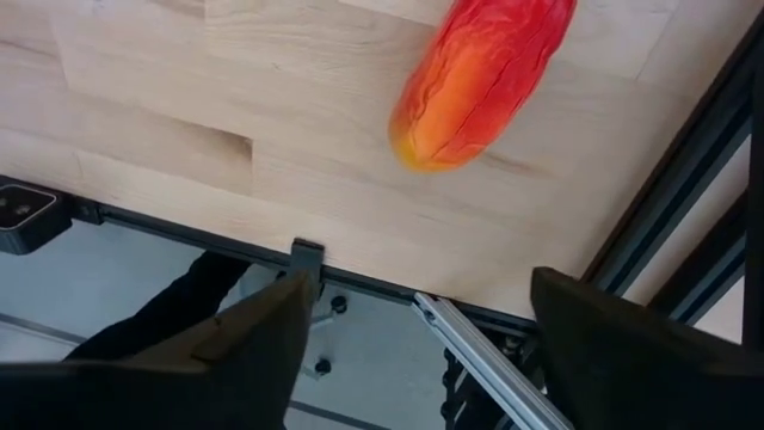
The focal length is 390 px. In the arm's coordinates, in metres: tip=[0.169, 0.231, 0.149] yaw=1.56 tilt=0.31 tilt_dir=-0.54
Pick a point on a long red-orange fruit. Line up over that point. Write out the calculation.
Long red-orange fruit: pixel (473, 81)
Where the gripper would land: (439, 136)
Gap right in the picture ~ 0.013 m
Gap up in the picture ~ 0.026 m
Picture right, in the arm's axes = (cos(yaw), sin(yaw)) = (cos(1.56), sin(1.56)) = (0.011, 1.000)
Picture up, in the arm's axes = (-sin(yaw), cos(yaw)) = (-1.000, 0.011)
Move = gap right * picture right + gap up * picture up = 0.013 * (0.011, 1.000) + 0.026 * (-1.000, 0.011) = (-0.026, 0.013) m
Goal = tip + move = (0.169, 0.231) + (-0.026, 0.013) = (0.143, 0.244) m
Length of the move = sqrt((-0.026)**2 + 0.013**2) = 0.029 m
Lined up already (within 0.02 m)? 0.029 >= 0.02, so no
